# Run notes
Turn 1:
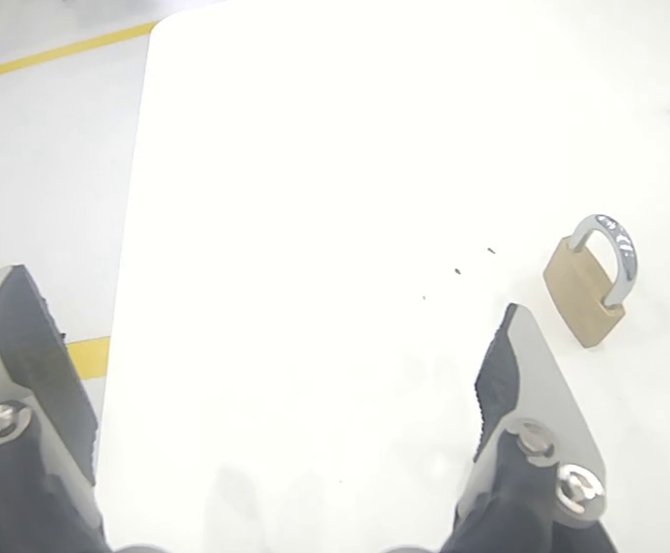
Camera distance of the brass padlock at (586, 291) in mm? 228 millimetres
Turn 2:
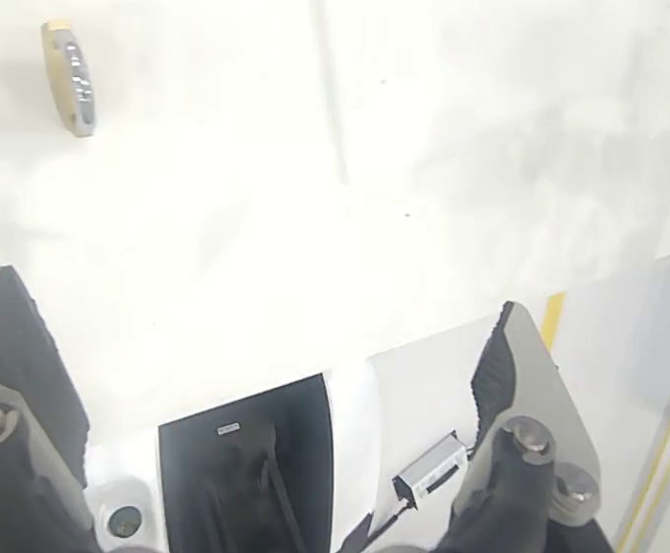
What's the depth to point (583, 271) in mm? 545 millimetres
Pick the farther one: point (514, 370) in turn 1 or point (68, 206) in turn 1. Point (68, 206) in turn 1
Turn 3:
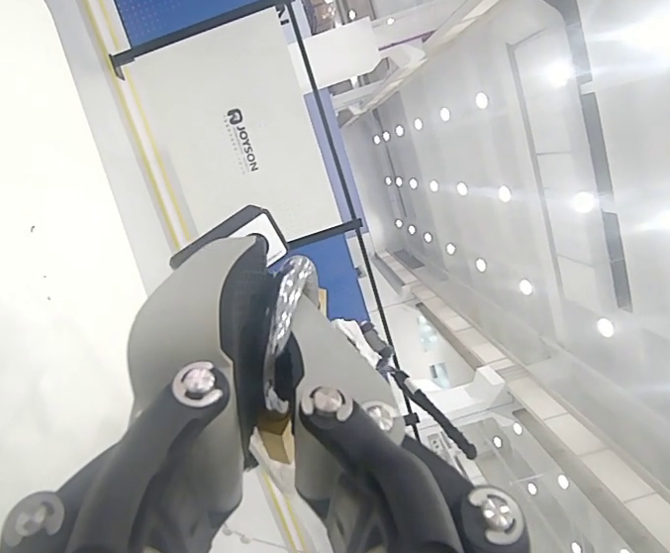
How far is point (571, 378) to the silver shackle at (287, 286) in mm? 6680 millimetres
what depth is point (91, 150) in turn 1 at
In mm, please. 1542 millimetres
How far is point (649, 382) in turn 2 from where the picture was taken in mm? 2711 millimetres
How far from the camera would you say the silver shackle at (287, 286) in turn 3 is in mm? 121 millimetres
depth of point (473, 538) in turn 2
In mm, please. 72 millimetres
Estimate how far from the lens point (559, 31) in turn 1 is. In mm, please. 376 millimetres
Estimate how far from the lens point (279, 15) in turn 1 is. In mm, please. 441 millimetres
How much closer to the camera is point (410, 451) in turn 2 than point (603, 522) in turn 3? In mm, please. 3887 millimetres
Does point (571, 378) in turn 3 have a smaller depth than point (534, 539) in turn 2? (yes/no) No
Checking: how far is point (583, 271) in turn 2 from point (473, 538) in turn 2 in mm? 538 millimetres
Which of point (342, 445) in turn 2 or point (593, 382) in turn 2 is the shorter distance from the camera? Point (342, 445) in turn 2
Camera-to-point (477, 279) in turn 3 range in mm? 7244 millimetres
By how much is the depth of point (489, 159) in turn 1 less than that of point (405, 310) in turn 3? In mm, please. 7162 millimetres
